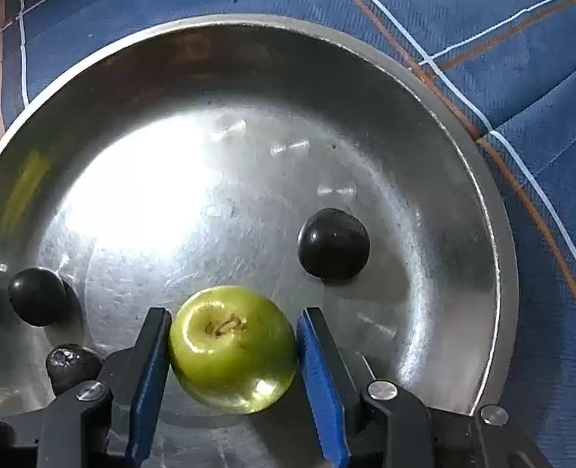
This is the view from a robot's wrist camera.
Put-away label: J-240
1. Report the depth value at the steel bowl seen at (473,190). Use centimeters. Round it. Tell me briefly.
About 13 centimetres from the camera.
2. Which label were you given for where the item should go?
It's J-240.
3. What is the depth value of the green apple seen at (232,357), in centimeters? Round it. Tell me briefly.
Approximately 10 centimetres.
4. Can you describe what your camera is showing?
My gripper is around a round, yellow-green fruit in a shiny metal bowl that also holds some small dark round objects, all on a blue fabric with white and orange lines.
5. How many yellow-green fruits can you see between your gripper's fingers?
There is one.
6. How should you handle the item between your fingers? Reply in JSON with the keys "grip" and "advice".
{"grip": "gentle, from both sides", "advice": "Close just enough to stop it slipping, then lift slowly so it isn't bruised."}
